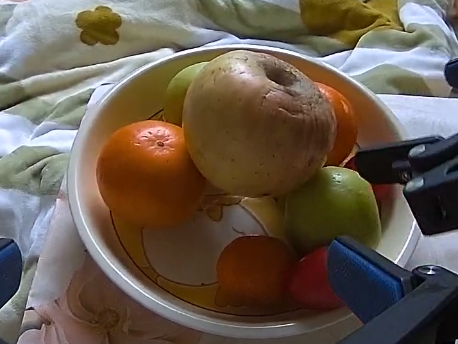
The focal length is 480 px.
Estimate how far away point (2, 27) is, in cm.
64.9
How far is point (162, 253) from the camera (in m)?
0.244
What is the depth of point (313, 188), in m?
0.213
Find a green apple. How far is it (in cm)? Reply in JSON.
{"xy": [335, 201], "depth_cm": 20.8}
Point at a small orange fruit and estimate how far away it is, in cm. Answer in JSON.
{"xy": [253, 266], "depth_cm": 20.4}
